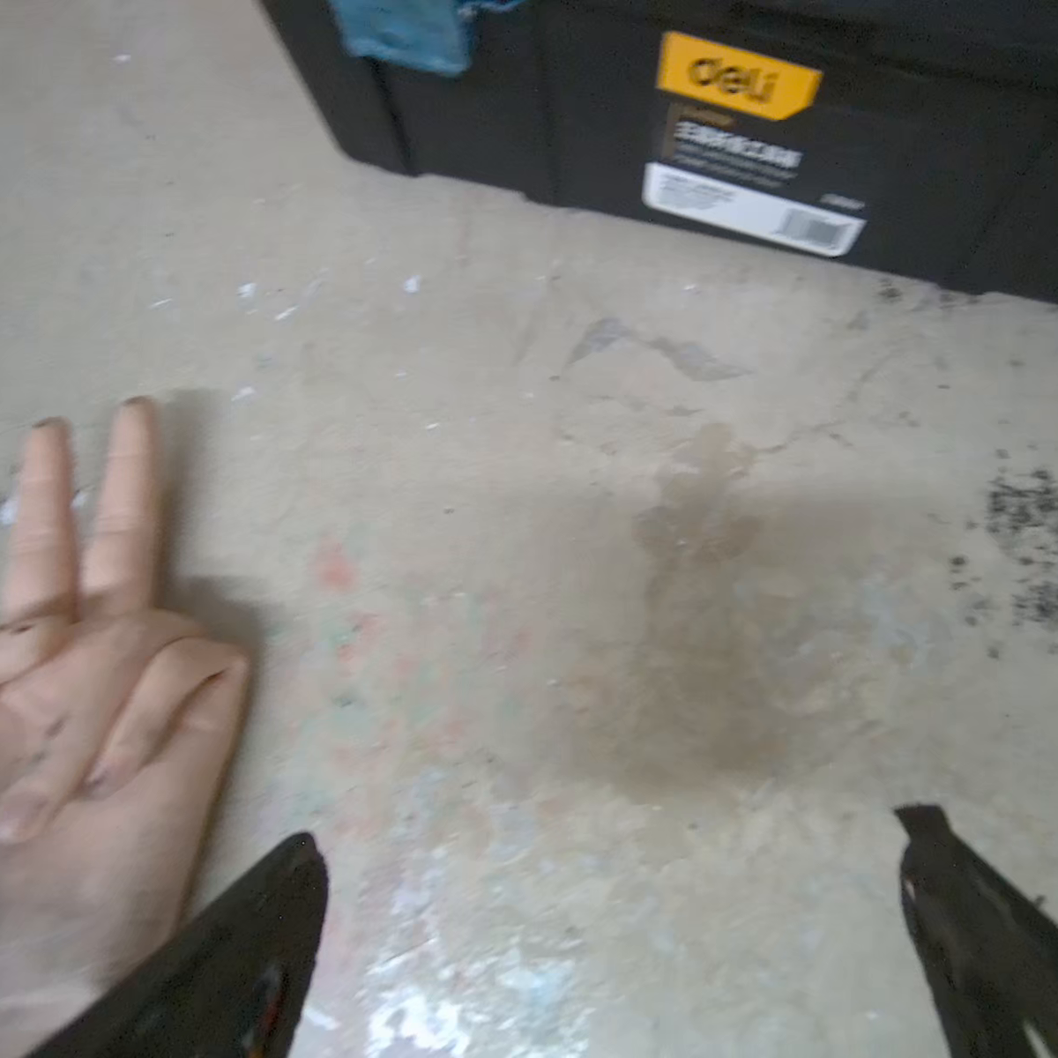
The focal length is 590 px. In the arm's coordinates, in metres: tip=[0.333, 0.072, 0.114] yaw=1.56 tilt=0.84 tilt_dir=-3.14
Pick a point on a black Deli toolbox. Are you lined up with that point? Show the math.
Black Deli toolbox: at (913, 137)
Where the gripper would land, going straight down: (619, 821)
Error right in the picture ≈ 0.097 m
Error up in the picture ≈ 0.198 m
Picture right, in the arm's axes = (cos(yaw), sin(yaw)) = (cos(1.56), sin(1.56)) = (0.011, 1.000)
Picture up, in the arm's axes = (-sin(yaw), cos(yaw)) = (-1.000, 0.011)
Move = error right × picture right + error up × picture up = 0.097 × (0.011, 1.000) + 0.198 × (-1.000, 0.011) = (-0.197, 0.099) m
Goal = tip + move = (0.333, 0.072) + (-0.197, 0.099) = (0.136, 0.171) m
Distance to move = √((-0.197)² + 0.099²) = 0.220 m
Lined up (within 0.02 m)? 0.220 ≥ 0.02, so no
